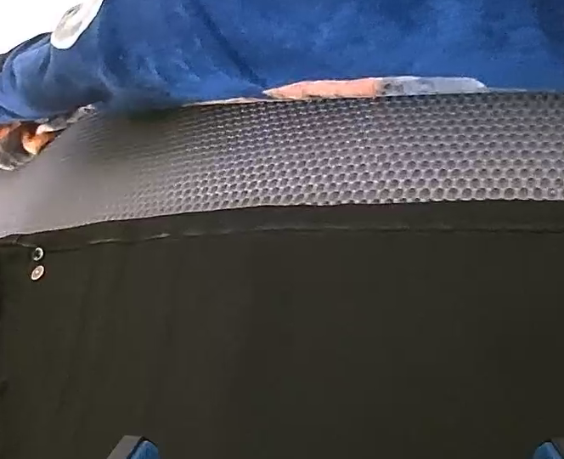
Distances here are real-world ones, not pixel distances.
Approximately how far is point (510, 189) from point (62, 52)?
0.29 metres

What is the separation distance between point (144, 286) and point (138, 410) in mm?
66

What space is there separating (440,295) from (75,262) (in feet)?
0.68

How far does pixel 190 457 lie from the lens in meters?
0.18

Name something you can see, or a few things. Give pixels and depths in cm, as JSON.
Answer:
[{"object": "pants", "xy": [432, 359], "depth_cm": 16.8}]

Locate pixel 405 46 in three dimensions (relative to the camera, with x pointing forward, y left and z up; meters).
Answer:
(0.236, -0.057, 0.089)

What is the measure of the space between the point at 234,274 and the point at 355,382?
0.262ft

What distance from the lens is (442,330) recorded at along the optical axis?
17.4 centimetres

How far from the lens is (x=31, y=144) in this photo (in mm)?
432

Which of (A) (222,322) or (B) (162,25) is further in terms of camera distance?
(B) (162,25)

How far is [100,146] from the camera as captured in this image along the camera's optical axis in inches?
14.80

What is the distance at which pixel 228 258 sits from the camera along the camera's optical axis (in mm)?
239

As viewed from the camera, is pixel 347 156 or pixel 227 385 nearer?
pixel 227 385

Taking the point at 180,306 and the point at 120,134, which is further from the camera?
the point at 120,134

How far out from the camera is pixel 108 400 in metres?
0.21

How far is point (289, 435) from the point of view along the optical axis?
17.3 centimetres

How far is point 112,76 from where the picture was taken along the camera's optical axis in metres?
0.32

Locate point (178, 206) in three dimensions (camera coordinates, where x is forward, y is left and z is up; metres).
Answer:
(0.286, 0.057, 0.014)
